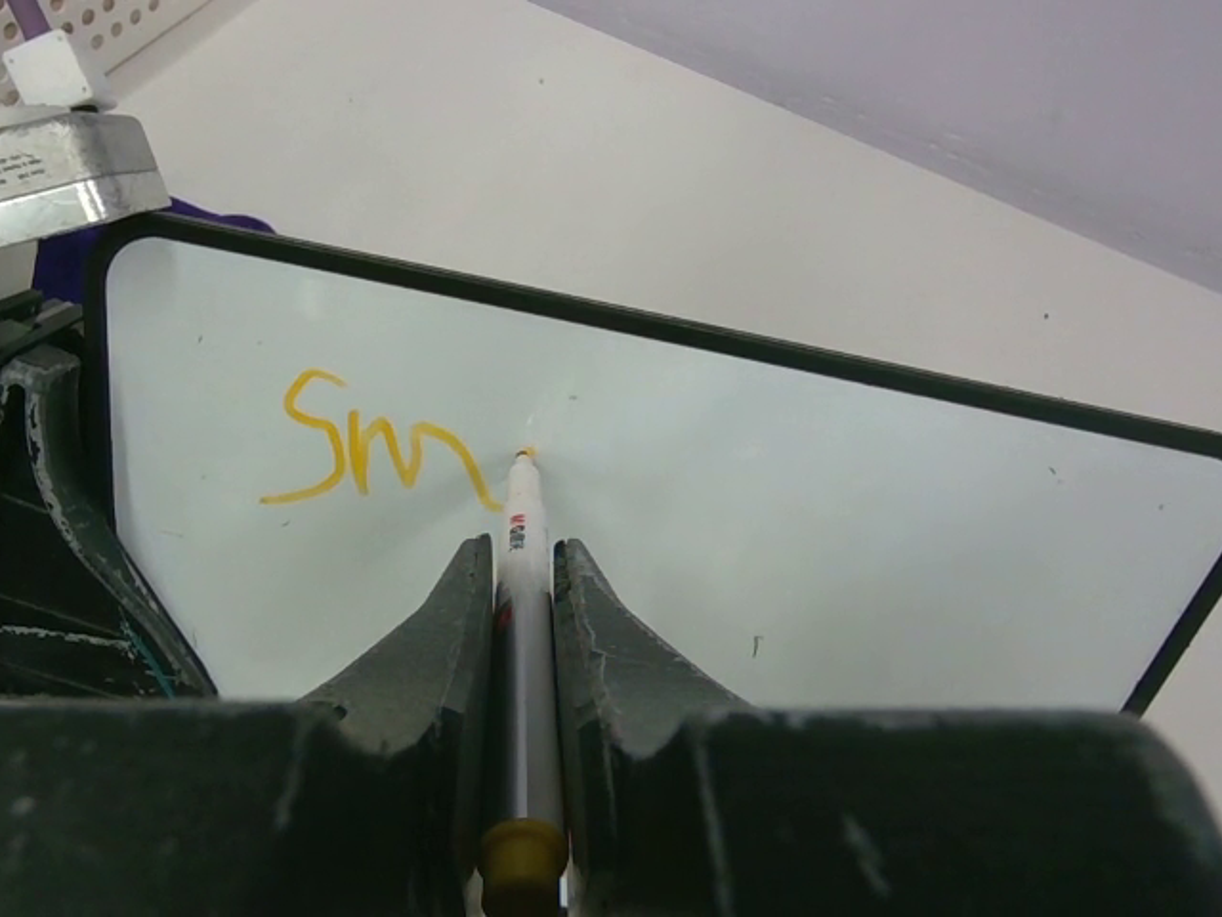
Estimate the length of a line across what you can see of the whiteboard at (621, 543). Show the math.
Physical span ≈ 30.2 cm
Endpoints: (107, 437), (1172, 658)
Span in pixels = √((1172 − 107)² + (658 − 437)²) = 1088 px
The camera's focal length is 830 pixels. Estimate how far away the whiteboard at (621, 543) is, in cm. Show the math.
Distance = focal length × physical span ÷ span in pixels = 830 × 30.2 ÷ 1088 = 23.0 cm
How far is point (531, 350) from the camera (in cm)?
20.6
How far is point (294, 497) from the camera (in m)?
0.227
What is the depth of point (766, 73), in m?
0.542
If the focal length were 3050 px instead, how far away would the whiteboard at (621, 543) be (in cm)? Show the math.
Distance = focal length × physical span ÷ span in pixels = 3050 × 30.2 ÷ 1088 = 84.7 cm
